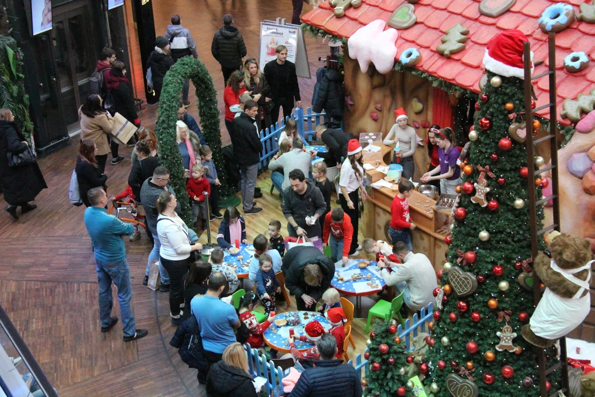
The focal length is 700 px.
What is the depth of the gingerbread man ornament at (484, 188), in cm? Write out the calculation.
Edges: (487, 165), (479, 204)
Actual size ≈ 30.0 cm
Apparent size = √((487 − 479)² + (204 − 165)²) = 40 px
Distance = focal length × actual size ÷ apparent size = 700 × 30.0 ÷ 40 = 525.0 cm
